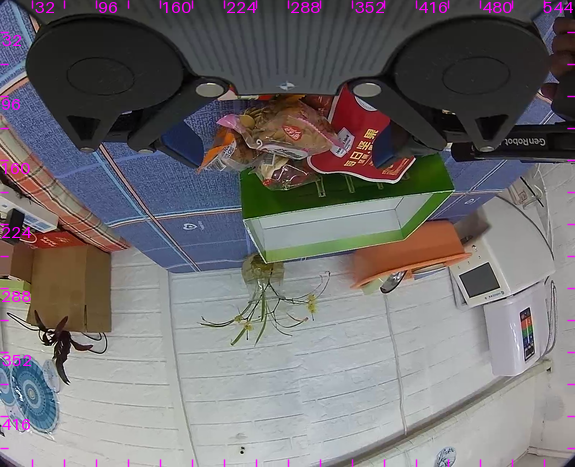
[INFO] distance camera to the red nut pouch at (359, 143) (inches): 8.6
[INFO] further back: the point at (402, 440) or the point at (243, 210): point at (402, 440)
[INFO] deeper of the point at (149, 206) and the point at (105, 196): point at (149, 206)
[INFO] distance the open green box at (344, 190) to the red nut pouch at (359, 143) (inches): 3.6
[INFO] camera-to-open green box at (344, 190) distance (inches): 12.0
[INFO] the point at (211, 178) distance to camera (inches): 13.1
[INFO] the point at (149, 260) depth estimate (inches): 30.4
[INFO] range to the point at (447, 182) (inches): 12.1
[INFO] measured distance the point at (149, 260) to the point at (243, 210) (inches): 24.3
